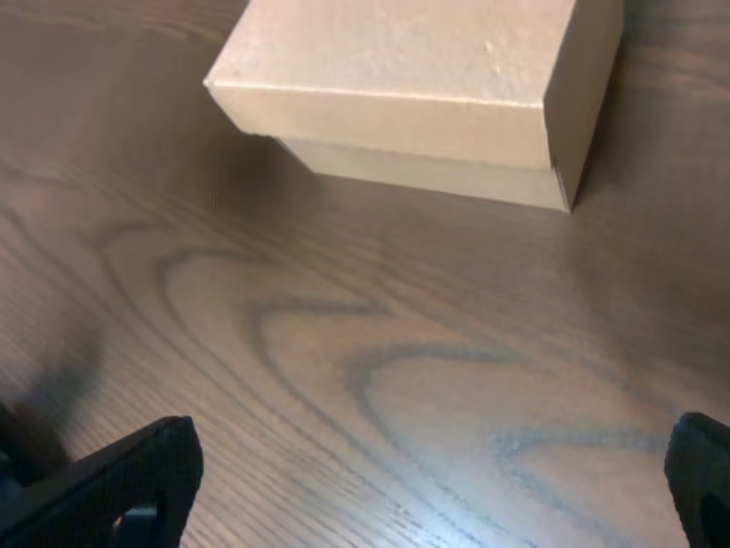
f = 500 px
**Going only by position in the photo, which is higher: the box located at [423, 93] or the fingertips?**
The box located at [423, 93].

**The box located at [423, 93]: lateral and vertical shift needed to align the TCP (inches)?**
0.2 in to the left, 2.1 in up.

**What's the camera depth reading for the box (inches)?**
8.5 in.

